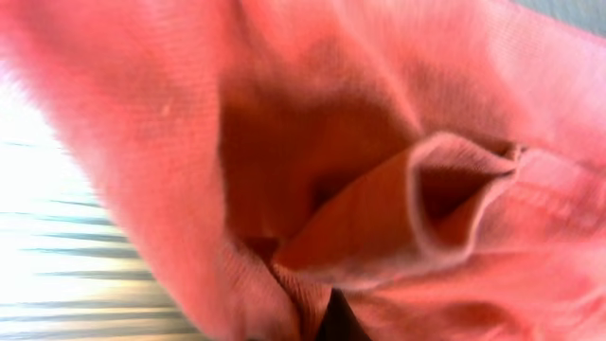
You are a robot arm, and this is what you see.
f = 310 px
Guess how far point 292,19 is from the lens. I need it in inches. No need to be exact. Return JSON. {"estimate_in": 3}
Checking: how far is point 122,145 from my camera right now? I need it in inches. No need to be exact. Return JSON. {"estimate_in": 3}
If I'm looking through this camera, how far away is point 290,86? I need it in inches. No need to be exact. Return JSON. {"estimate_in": 3}
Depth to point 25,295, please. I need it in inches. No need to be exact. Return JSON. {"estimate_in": 3}
